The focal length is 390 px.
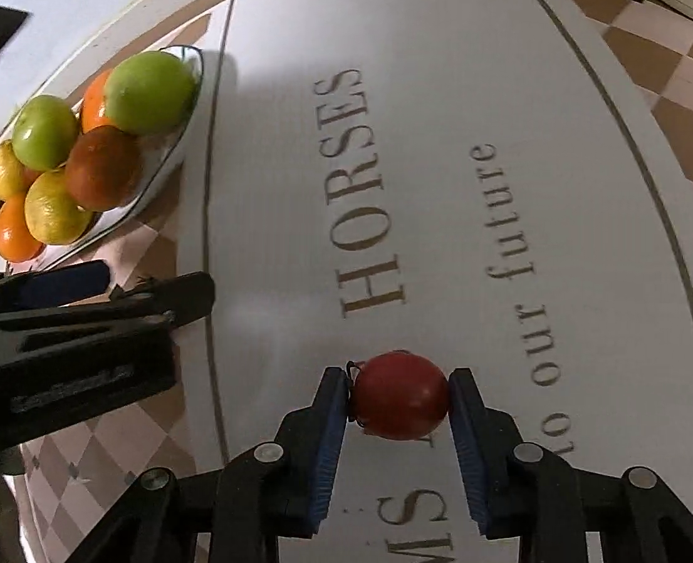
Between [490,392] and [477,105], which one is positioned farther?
[477,105]

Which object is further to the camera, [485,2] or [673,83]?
[485,2]

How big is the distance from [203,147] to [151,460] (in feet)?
0.630

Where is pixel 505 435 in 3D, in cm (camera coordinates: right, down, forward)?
(3.5, 3.5, 7.6)

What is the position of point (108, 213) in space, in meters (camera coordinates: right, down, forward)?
(-0.171, -0.047, 0.234)

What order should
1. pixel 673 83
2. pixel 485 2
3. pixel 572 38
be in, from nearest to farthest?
pixel 673 83 < pixel 572 38 < pixel 485 2

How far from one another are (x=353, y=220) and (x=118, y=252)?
0.172 meters

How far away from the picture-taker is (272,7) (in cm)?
25.0

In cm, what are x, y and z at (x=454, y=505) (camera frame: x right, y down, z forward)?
(4.1, 9.0, 13.2)

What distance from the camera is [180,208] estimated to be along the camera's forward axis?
0.719 feet

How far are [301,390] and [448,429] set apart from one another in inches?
2.57

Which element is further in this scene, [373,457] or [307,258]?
[307,258]

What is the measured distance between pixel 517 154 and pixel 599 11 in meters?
0.134

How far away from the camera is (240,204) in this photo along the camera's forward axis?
0.663 feet

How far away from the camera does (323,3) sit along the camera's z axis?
23.0 cm

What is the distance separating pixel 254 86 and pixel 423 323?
18.6 cm

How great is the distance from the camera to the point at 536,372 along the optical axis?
0.134 metres

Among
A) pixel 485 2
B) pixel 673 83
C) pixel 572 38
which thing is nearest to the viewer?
pixel 673 83

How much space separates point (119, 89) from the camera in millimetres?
176

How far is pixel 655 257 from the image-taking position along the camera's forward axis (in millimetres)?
125

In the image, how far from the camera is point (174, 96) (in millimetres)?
196

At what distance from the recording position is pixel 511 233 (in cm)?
15.0

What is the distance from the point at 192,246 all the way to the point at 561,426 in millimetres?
204
